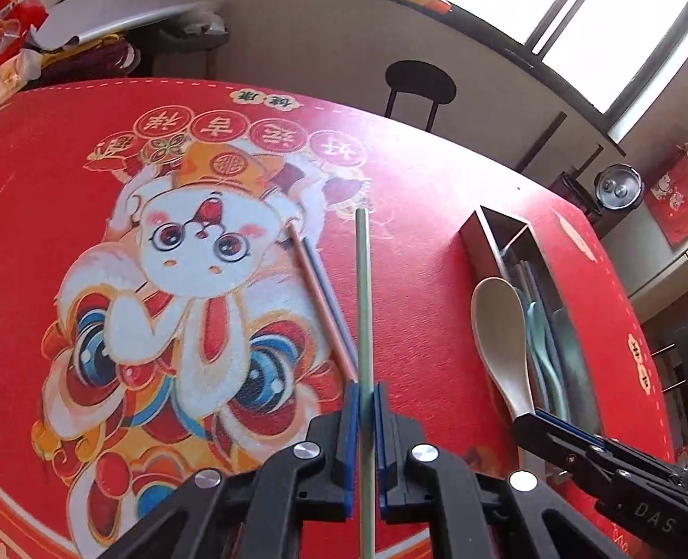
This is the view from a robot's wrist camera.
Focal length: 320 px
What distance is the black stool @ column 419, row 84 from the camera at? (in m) That's 0.81 m.
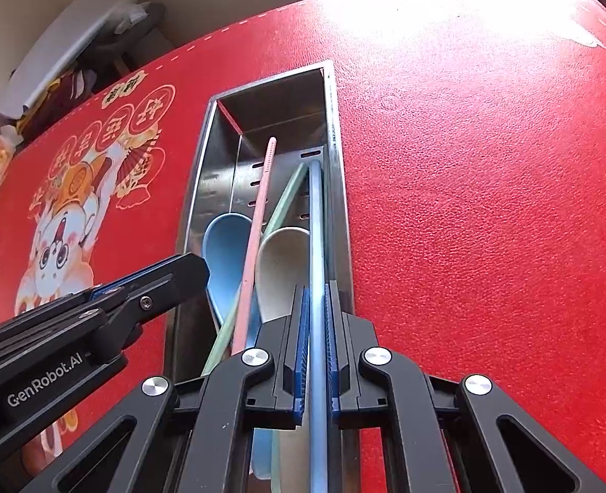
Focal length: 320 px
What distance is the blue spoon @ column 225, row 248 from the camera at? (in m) That's 0.18 m.
